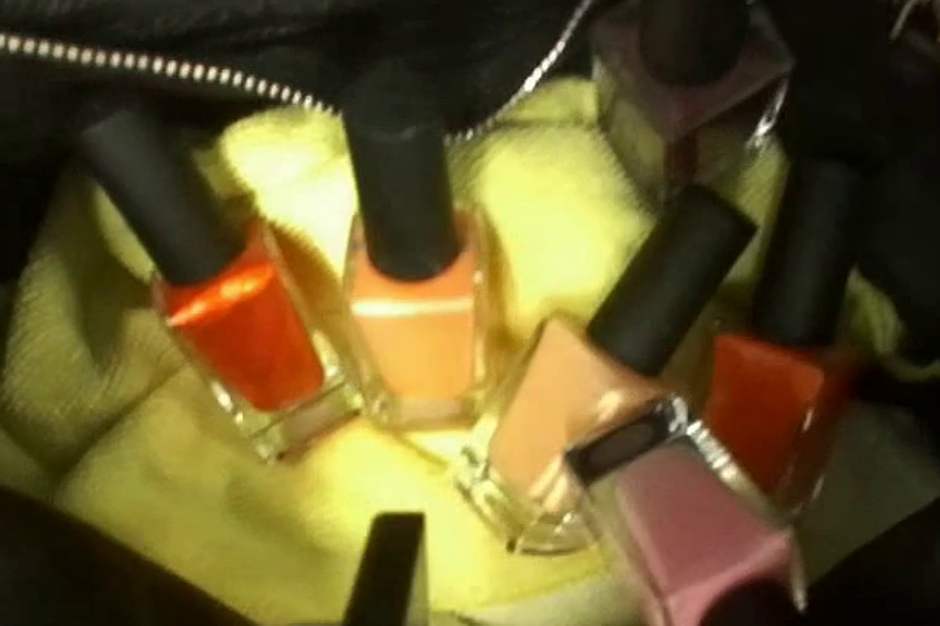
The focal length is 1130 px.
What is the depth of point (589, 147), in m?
0.227
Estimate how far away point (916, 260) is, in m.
0.227
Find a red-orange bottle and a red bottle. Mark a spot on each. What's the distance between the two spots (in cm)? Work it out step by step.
Red-orange bottle: at (779, 382), depth: about 22.4 cm
Red bottle: at (229, 300), depth: about 21.9 cm
Gap across the image: about 10.8 cm
Depth gap = 22.4 - 21.9 = 0.5 cm
Straight-line distance = sqrt(gap across the image^2 + depth gap^2) = sqrt(10.8^2 + 0.5^2) = 10.8 cm
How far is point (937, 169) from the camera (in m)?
0.205
